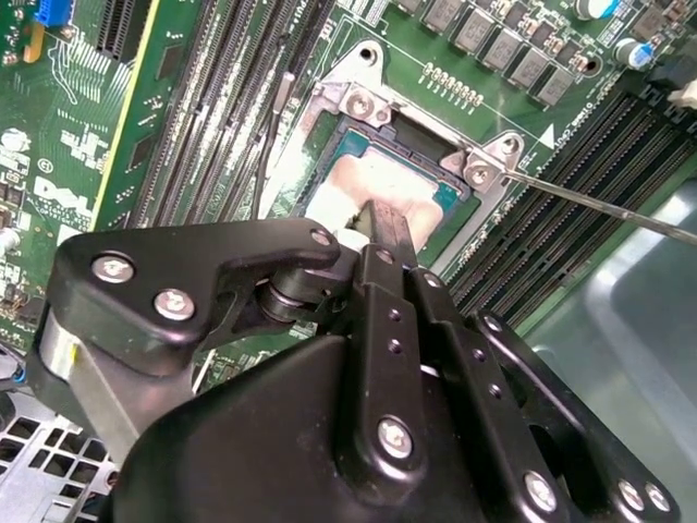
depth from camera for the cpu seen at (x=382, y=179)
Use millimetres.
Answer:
roughly 147 millimetres
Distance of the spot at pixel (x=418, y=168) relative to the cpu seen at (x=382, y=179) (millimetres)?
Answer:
roughly 13 millimetres
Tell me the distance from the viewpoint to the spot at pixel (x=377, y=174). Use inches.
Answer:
roughly 5.8 inches
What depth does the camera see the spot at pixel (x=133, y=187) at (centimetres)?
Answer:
roughly 14.4 centimetres
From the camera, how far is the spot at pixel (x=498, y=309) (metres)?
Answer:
roughly 0.183 metres
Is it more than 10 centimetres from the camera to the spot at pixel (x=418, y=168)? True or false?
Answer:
true
